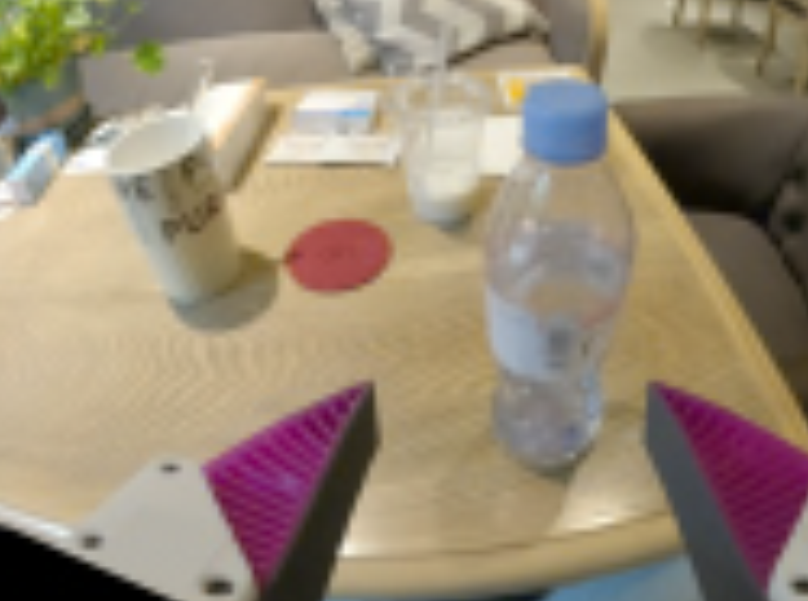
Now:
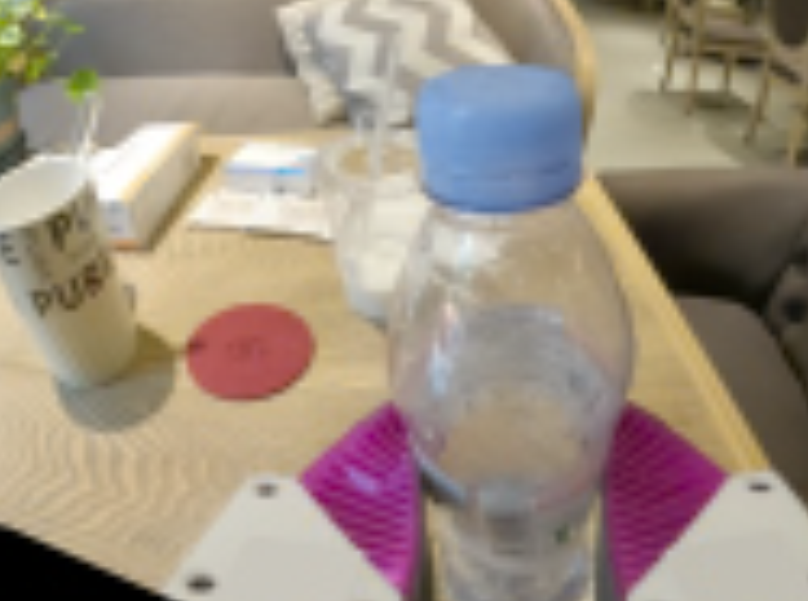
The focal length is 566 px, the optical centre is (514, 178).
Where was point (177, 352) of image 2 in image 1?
[277, 262]
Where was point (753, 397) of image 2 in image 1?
[757, 299]
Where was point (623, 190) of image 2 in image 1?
[636, 118]
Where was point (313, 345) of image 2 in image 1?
[391, 246]
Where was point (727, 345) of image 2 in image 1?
[733, 254]
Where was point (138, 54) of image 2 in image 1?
[170, 22]
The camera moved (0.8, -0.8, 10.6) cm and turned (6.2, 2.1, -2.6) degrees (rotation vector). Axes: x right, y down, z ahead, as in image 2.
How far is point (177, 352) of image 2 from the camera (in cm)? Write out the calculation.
Same point in image 1: (277, 262)
Lens distortion: too large to triangulate
Estimated depth ≈ 31.5 cm
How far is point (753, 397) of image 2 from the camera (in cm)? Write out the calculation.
Same point in image 1: (757, 299)
Lens distortion: too large to triangulate
Estimated depth ≈ 65.0 cm
